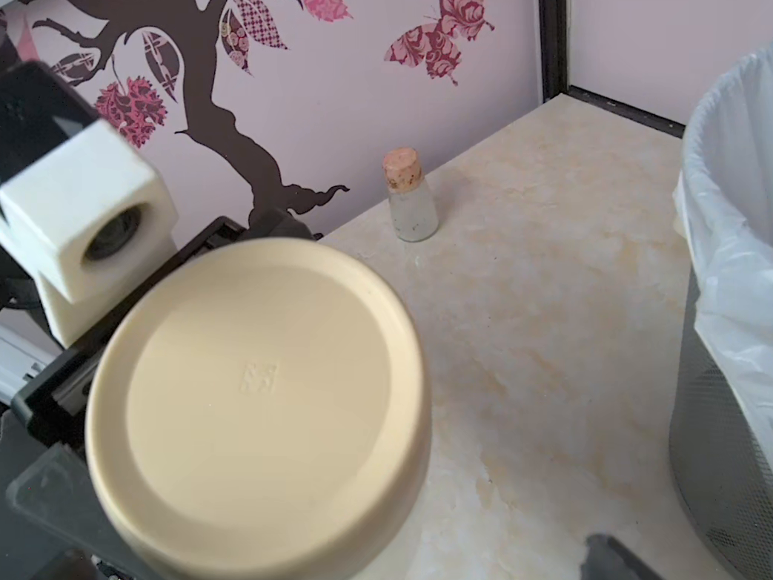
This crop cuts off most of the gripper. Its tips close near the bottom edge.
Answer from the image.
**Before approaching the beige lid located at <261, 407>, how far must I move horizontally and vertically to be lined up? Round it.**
left 2 centimeters, then up 1 centimeter

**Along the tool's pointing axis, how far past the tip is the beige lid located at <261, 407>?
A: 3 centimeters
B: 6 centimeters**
A: 3 centimeters

